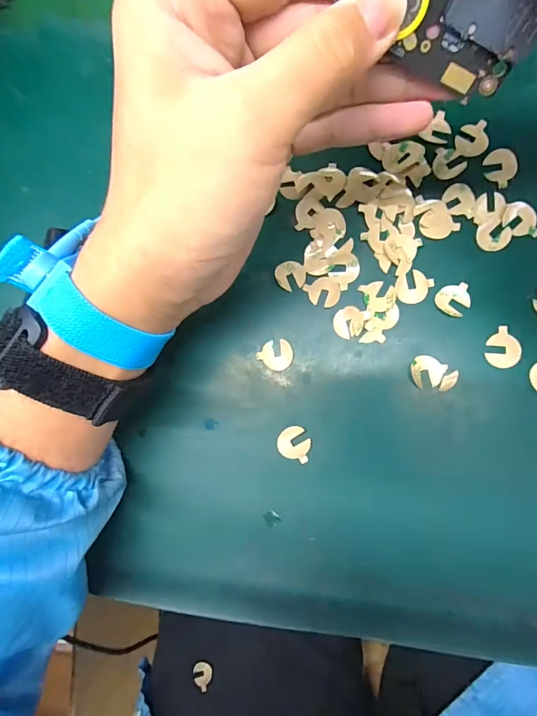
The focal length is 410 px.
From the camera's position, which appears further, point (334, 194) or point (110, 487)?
point (334, 194)

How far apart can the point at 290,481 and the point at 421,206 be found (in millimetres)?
166

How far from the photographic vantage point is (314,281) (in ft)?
0.756

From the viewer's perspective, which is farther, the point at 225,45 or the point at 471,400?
the point at 471,400

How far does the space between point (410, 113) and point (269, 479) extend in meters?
0.182

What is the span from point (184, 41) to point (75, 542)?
0.679 ft

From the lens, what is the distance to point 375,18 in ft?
0.417

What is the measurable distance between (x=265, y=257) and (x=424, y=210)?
0.298 ft

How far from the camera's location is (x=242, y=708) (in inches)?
13.79

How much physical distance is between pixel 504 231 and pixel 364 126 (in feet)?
0.345

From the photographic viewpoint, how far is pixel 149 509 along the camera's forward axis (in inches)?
9.17

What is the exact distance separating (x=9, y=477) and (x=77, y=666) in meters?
0.476

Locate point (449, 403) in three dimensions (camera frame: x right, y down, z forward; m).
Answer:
(0.095, 0.024, 0.213)

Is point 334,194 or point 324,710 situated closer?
point 334,194

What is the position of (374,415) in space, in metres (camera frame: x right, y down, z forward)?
(0.057, 0.031, 0.221)

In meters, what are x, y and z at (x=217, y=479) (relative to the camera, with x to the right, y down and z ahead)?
(-0.028, 0.068, 0.230)

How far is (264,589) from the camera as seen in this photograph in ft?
0.701

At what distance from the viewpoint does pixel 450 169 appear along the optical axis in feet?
0.741

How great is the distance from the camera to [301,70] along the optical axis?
118 millimetres

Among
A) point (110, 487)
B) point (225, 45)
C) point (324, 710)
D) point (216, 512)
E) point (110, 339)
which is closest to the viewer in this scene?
point (225, 45)

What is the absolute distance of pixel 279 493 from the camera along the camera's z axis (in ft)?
0.726

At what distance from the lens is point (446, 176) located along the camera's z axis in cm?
22.6

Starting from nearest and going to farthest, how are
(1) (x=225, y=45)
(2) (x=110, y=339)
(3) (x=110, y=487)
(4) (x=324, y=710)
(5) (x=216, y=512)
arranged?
(1) (x=225, y=45)
(2) (x=110, y=339)
(3) (x=110, y=487)
(5) (x=216, y=512)
(4) (x=324, y=710)
